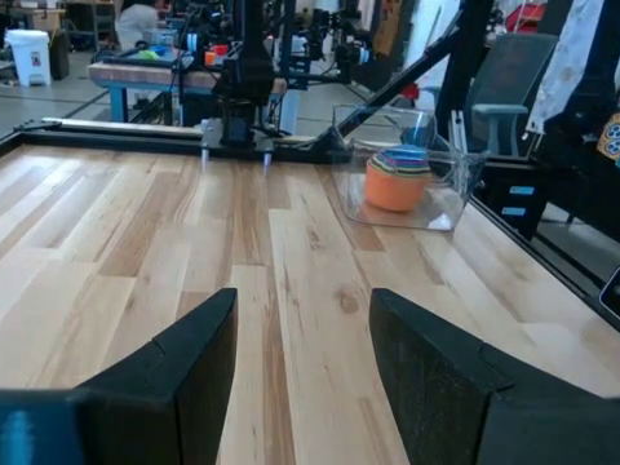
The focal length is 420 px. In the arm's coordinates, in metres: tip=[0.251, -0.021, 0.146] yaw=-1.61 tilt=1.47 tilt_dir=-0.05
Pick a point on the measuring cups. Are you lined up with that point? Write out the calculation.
Measuring cups: at (394, 178)
Spot straight below the gripper: below the picture
Gap right in the picture: about 0.145 m
Gap up in the picture: about 0.394 m
Picture right, in the arm's axes = (cos(yaw), sin(yaw)) = (cos(-1.61), sin(-1.61)) = (-0.039, -0.999)
Picture up, in the arm's axes = (-sin(yaw), cos(yaw)) = (0.999, -0.039)
Move = gap right * picture right + gap up * picture up = 0.145 * (-0.039, -0.999) + 0.394 * (0.999, -0.039) = (0.388, -0.160) m
Goal = tip + move = (0.251, -0.021) + (0.388, -0.160) = (0.639, -0.181) m
Length of the move = sqrt(0.388^2 + (-0.160)^2) = 0.420 m
Lined up (within 0.02 m)? 0.420 >= 0.02, so no
